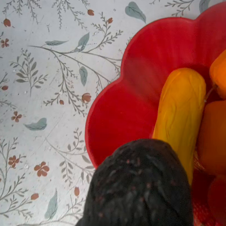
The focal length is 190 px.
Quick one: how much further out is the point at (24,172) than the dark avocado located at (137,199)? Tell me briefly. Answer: Depth difference is 165 mm.
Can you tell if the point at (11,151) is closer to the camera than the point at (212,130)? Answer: no
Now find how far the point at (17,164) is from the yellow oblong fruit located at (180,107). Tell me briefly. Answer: Just about 196 mm.
